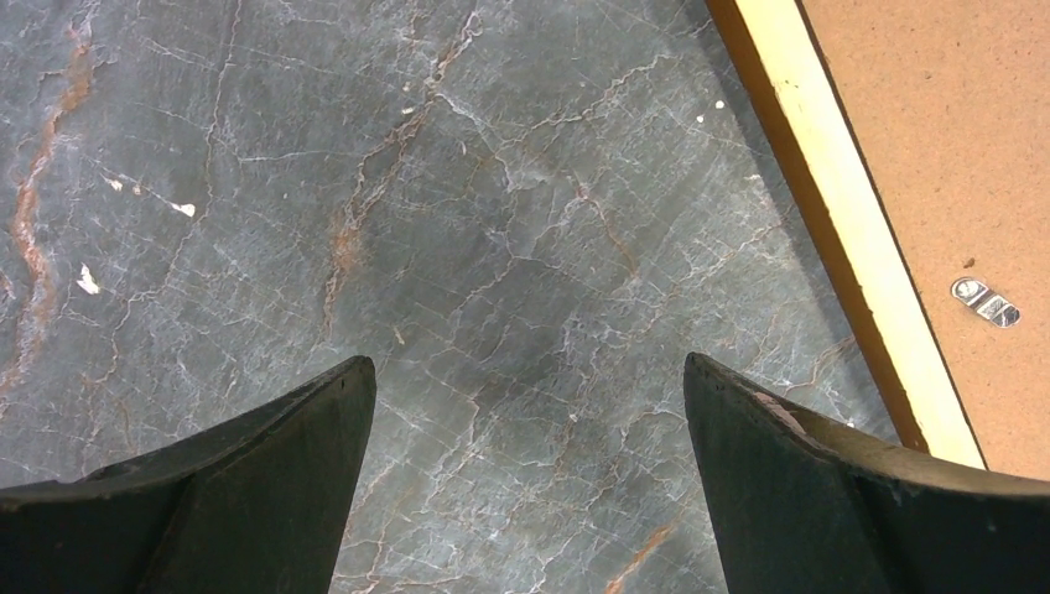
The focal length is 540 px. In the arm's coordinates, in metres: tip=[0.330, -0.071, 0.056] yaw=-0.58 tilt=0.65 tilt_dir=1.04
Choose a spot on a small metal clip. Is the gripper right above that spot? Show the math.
Small metal clip: at (971, 291)
Where the gripper would land: (532, 320)
Error right in the image ≈ 0.150 m
Error up in the image ≈ 0.012 m
Image right, in the arm's axes = (cos(yaw), sin(yaw)) = (cos(-0.58), sin(-0.58)) = (0.836, -0.548)
Image up, in the arm's axes = (-sin(yaw), cos(yaw)) = (0.548, 0.836)
Move = error right * image right + error up * image up = 0.150 * (0.836, -0.548) + 0.012 * (0.548, 0.836) = (0.132, -0.072) m
Target = tip + move = (0.330, -0.071) + (0.132, -0.072) = (0.462, -0.143) m
Length of the move = sqrt(0.132^2 + (-0.072)^2) = 0.150 m
Lined up (within 0.02 m)? 0.150 >= 0.02, so no
